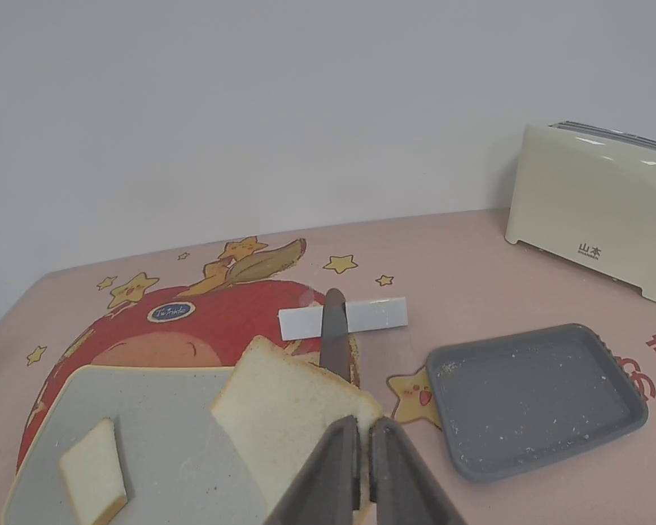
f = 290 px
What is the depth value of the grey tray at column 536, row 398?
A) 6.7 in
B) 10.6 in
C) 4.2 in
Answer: A)
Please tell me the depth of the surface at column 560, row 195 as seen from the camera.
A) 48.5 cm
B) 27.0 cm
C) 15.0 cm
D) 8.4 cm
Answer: B)
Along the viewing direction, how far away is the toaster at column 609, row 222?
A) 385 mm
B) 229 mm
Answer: B)
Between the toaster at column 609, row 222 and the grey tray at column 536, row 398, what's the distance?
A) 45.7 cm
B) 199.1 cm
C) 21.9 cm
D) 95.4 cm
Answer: C)
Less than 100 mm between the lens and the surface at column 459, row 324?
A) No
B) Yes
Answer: A)
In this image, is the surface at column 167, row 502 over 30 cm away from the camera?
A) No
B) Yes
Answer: A)
